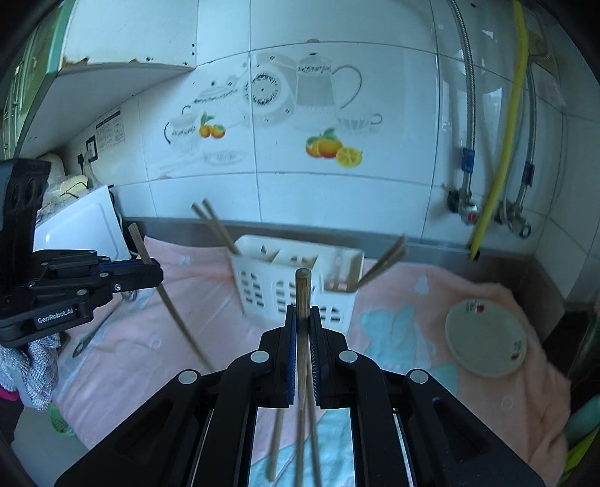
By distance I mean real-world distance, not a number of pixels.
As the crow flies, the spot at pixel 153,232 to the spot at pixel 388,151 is 24.3 inches.
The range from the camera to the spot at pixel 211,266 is 19.6 inches.
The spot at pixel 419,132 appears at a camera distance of 12.1 inches.
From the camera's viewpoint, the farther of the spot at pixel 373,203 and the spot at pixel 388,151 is the spot at pixel 373,203.
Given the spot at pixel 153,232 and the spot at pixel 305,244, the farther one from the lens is the spot at pixel 153,232.
